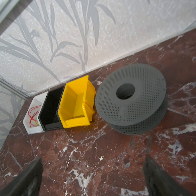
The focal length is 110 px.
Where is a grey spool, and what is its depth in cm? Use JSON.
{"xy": [142, 108], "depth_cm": 26.9}
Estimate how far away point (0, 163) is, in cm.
60.3
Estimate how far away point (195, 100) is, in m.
0.278
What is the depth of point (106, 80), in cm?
39.1
